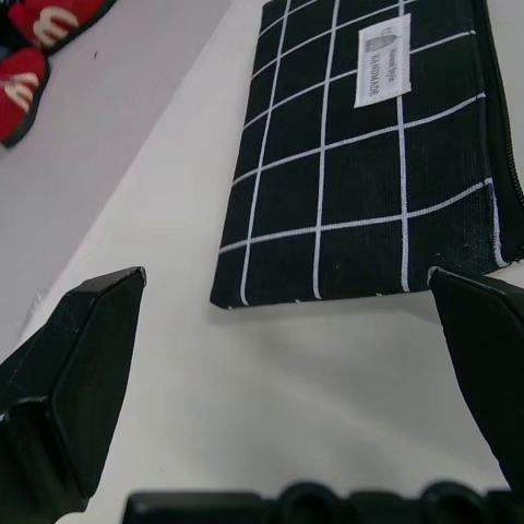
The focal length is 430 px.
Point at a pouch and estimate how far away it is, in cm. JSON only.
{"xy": [362, 164], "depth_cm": 18.6}
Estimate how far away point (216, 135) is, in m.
0.276
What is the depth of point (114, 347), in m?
0.081
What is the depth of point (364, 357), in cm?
15.7
